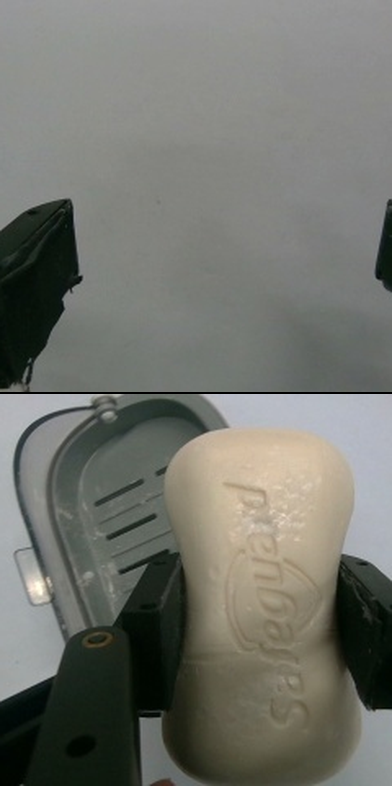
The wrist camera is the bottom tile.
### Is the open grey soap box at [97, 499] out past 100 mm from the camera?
Yes

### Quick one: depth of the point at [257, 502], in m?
Close to 0.075 m.

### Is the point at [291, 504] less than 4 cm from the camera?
No

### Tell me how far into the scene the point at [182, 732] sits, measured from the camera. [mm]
Looks like 82 mm.

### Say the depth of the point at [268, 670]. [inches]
2.9 in, roughly.

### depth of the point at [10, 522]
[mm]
It's roughly 190 mm from the lens.

